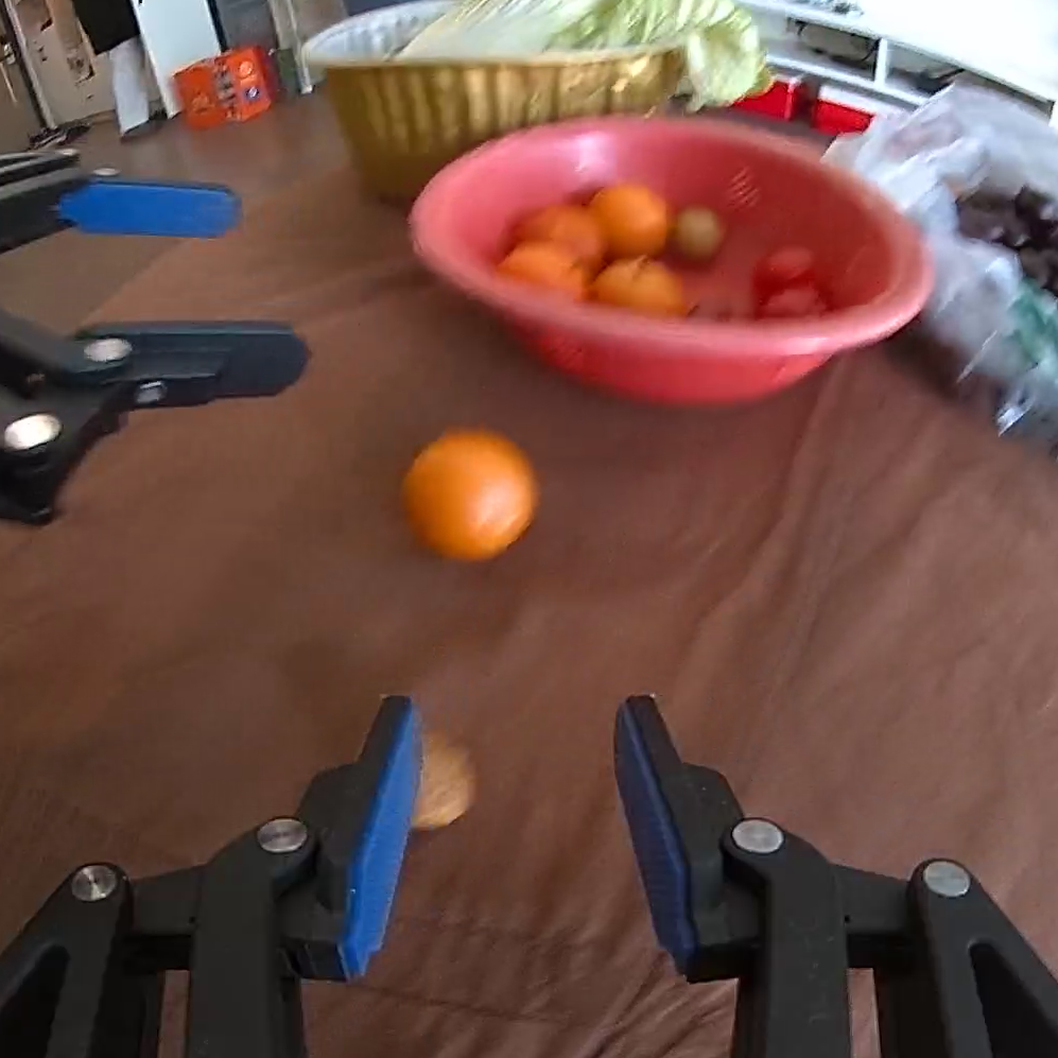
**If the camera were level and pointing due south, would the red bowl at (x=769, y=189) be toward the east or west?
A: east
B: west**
B

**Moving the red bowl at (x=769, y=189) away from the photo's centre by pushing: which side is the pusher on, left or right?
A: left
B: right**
A

